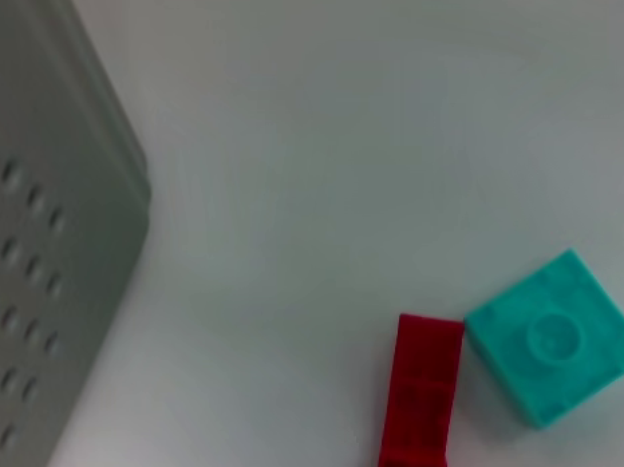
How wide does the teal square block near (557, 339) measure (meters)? 0.034 m or so.
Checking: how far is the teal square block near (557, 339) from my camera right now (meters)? Estimated at 0.195 m.
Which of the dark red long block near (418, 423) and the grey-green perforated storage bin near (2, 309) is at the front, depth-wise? The grey-green perforated storage bin is nearer.
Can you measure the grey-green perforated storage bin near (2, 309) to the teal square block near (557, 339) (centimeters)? Around 12.3 cm.
